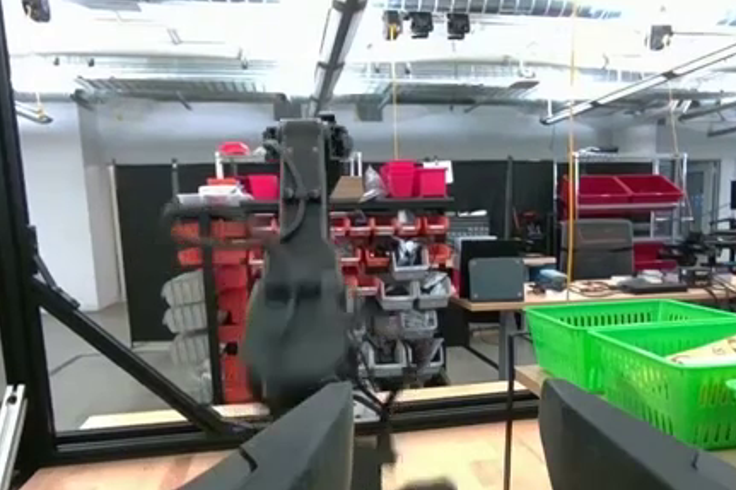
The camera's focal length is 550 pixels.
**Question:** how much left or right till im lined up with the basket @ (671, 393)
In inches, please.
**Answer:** 6.0 in to the right

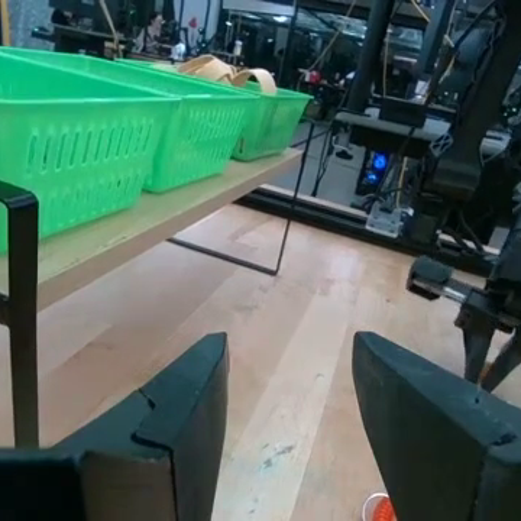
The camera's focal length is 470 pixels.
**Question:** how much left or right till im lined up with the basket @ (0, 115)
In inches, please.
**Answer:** 3.2 in to the left

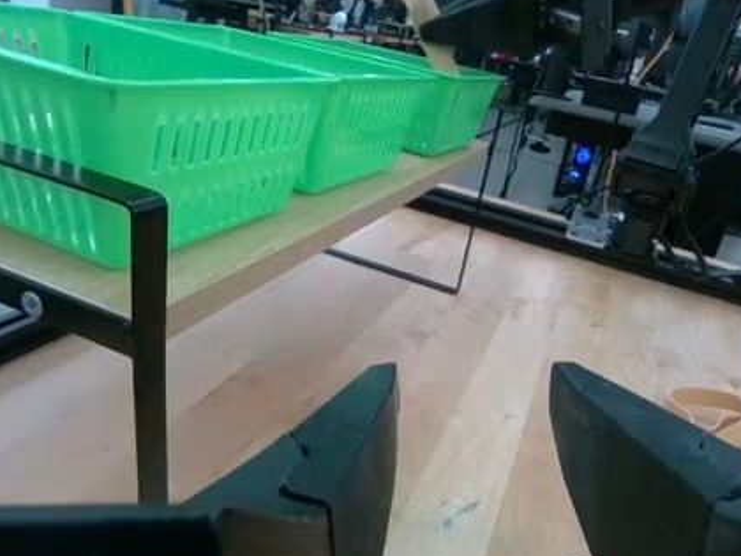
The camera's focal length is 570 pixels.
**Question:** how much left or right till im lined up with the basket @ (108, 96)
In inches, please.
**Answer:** 3.4 in to the left

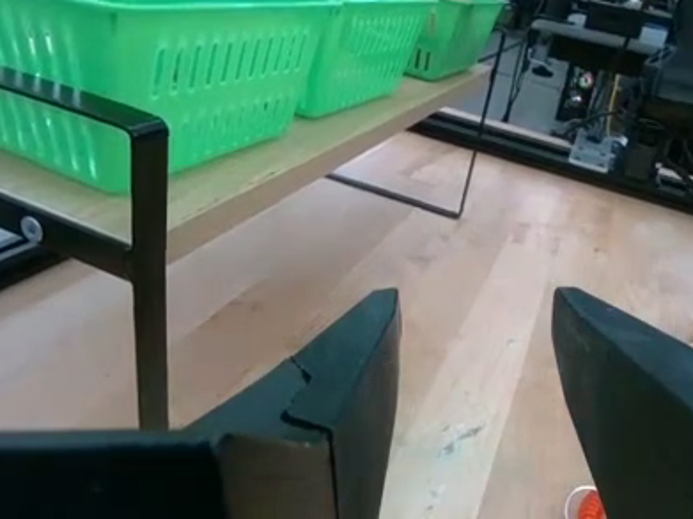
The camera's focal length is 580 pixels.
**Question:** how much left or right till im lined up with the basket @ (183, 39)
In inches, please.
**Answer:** 3.0 in to the left

